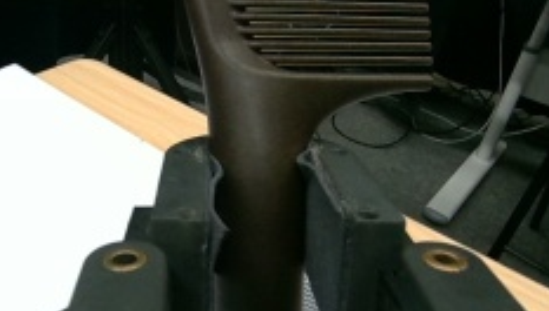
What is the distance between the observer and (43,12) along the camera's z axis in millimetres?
1377

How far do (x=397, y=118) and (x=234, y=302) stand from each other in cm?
187.3

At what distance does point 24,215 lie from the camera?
0.352 meters

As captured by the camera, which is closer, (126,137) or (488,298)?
(488,298)

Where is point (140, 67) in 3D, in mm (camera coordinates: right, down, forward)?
(-415, -271, 1533)

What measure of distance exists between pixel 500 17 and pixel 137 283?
1.806 metres

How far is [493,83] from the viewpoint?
182.2cm

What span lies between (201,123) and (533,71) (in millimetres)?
1243

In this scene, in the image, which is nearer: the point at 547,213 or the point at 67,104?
the point at 67,104

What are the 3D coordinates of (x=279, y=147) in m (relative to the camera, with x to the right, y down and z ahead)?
(0.000, -0.002, 0.093)

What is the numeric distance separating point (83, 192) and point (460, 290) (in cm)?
35.8

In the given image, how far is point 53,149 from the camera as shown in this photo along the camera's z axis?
417mm

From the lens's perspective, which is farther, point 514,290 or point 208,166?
point 514,290

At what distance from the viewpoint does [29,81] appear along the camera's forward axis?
1.639 ft

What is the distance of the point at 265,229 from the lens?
0.094 metres

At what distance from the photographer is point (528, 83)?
1.532 m

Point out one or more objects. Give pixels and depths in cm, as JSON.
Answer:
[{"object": "brown comb", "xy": [269, 104], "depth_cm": 9.2}]

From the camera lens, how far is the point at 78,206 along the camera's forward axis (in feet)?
1.205
